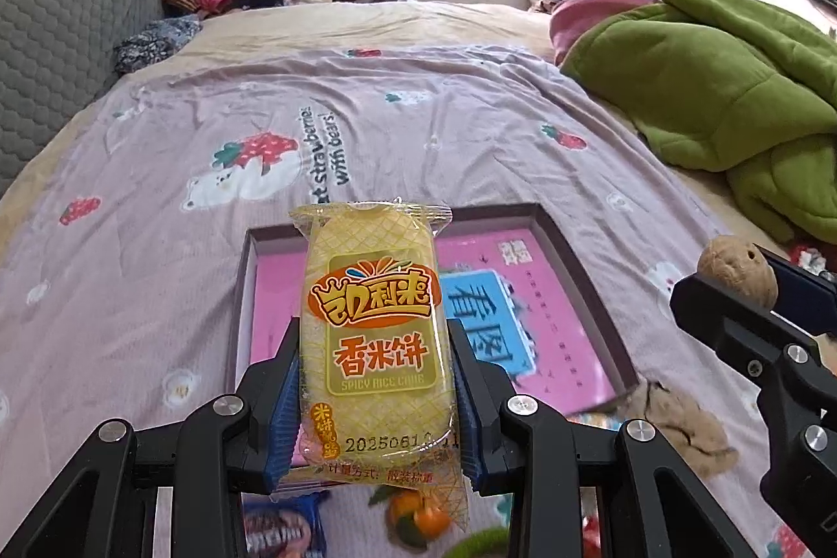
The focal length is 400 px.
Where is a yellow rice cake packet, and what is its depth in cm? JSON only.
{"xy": [377, 379], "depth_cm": 9.2}
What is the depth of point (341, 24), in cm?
110.5
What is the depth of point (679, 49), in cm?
48.3
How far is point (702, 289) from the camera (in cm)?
8.7
